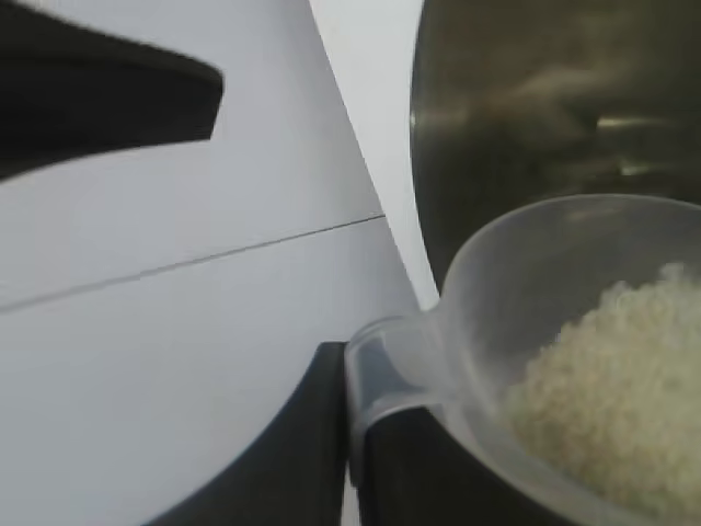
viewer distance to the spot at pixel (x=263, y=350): 483 millimeters
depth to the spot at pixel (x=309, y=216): 544 millimeters
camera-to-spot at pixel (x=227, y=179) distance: 529 millimeters
